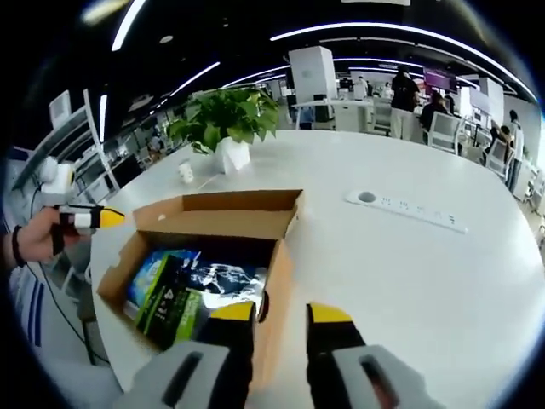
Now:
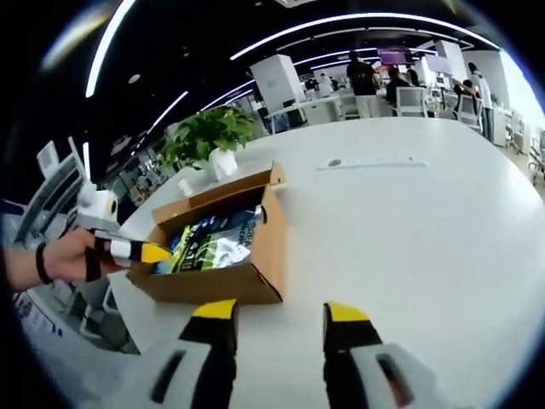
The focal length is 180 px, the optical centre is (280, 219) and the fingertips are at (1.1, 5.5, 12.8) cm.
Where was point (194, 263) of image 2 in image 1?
[169, 316]
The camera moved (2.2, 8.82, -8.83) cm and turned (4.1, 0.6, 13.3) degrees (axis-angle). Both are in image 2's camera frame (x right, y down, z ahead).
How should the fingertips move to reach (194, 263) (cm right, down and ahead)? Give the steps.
In image 1: (169, 316)
Lens distortion: too large to triangulate
Depth by eye ≈ 22.1 cm
Right of the camera ≈ -11.8 cm
Down from the camera ≈ 6.1 cm
From the fingertips = (right, down, depth) - fingertips = (-11.8, 6.1, 22.1) - (1.1, 5.5, 12.8) = (-12.9, 0.6, 9.3) cm
Between the fingers? no
